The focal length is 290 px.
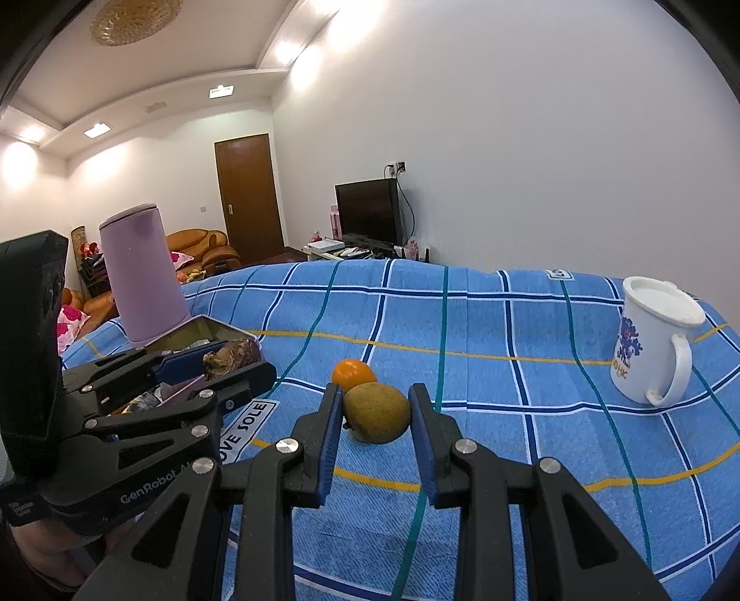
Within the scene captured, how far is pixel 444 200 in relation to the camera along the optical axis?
1.477m

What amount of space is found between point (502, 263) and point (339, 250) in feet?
4.264

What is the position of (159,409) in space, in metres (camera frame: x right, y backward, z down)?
(-0.092, -0.092, 0.039)

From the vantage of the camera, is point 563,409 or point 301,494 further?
point 563,409

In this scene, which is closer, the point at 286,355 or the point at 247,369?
the point at 247,369

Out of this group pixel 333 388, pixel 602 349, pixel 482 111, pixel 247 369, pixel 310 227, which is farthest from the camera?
pixel 310 227

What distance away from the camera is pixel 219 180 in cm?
339.8

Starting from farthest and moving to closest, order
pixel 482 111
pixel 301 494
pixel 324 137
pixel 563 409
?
pixel 324 137, pixel 482 111, pixel 563 409, pixel 301 494

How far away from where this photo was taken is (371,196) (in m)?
1.808

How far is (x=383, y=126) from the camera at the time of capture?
164.9 centimetres

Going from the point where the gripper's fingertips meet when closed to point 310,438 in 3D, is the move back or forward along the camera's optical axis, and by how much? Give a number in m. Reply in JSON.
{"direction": "back", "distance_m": 0.045}

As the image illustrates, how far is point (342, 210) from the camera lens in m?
2.190

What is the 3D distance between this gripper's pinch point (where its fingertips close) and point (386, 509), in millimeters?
82

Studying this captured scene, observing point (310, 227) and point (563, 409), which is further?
point (310, 227)

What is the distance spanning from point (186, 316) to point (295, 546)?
44.7 centimetres

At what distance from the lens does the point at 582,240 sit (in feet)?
2.955

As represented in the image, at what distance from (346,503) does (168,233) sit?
4488 millimetres

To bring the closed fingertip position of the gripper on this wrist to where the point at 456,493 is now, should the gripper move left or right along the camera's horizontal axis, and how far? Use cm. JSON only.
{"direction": "right", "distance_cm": 2.1}

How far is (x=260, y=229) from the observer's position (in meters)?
4.022

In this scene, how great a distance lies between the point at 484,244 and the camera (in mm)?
1354

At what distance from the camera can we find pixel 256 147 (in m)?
3.508

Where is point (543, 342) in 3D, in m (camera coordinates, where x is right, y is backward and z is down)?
(0.187, -0.273, 0.026)

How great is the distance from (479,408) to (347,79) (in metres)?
2.579

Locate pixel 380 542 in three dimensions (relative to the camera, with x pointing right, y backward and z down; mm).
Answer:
(4, -124, 126)

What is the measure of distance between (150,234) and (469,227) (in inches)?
55.79

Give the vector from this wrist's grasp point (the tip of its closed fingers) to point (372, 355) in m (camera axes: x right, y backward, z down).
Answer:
(-0.003, -0.165, 0.002)

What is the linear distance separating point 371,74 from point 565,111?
4.824 feet
